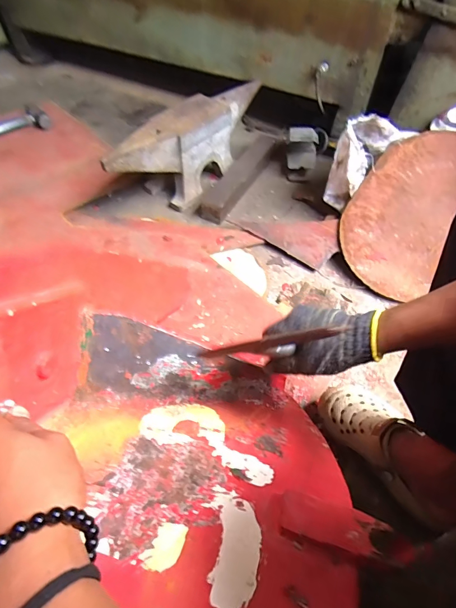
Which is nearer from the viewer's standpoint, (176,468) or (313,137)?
(176,468)

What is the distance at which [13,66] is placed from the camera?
5.763 feet

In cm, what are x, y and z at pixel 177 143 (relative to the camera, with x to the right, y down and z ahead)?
(-14.2, -45.2, 100.9)

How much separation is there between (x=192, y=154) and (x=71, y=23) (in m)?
1.035

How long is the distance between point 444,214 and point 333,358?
2.454 feet

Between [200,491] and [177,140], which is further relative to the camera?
[177,140]

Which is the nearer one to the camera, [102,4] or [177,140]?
[177,140]

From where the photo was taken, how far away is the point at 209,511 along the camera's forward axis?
0.338 meters

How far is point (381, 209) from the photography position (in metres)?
0.977

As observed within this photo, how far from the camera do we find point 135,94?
1600 millimetres

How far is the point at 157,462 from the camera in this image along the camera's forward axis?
1.272 feet

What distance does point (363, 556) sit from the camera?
0.308m

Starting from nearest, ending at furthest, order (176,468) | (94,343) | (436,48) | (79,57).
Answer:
(176,468), (94,343), (436,48), (79,57)

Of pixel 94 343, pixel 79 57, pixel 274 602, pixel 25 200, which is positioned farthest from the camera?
pixel 79 57

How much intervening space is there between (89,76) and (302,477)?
192.1cm

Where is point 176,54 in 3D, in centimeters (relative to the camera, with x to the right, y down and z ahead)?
(-20.5, -98.6, 142.2)

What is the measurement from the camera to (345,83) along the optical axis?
1092 millimetres

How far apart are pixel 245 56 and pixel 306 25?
24.3 cm

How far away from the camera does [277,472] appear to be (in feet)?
1.327

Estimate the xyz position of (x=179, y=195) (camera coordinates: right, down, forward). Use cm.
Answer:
(-15.2, -34.1, 113.0)

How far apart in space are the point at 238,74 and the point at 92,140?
571 millimetres

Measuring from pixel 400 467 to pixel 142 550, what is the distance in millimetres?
409

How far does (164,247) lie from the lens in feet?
3.216
